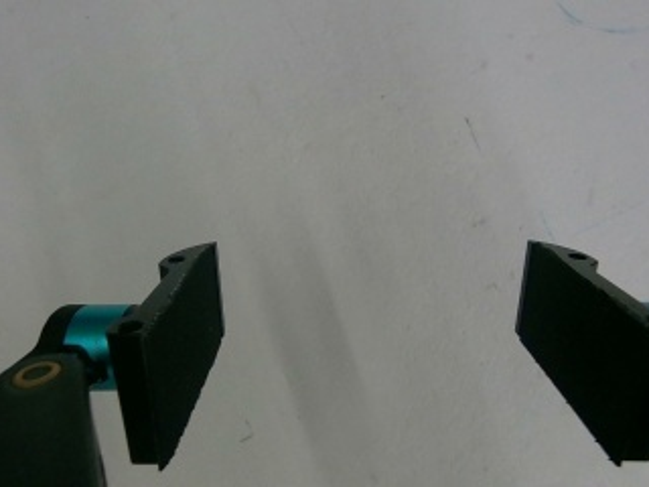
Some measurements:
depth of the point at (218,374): 0.175 metres
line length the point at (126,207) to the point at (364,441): 0.134 metres
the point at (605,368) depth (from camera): 0.077 metres
